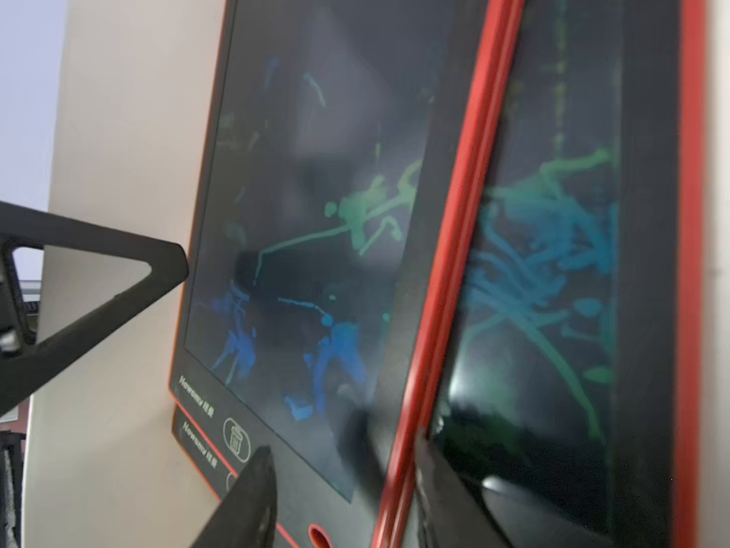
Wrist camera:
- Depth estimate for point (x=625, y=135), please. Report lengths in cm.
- 7.5cm
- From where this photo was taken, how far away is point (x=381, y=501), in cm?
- 10.0cm
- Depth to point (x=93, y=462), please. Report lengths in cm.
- 15.4cm
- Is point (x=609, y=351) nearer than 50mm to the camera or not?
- no
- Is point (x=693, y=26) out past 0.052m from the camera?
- yes
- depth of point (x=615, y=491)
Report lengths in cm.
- 7.4cm
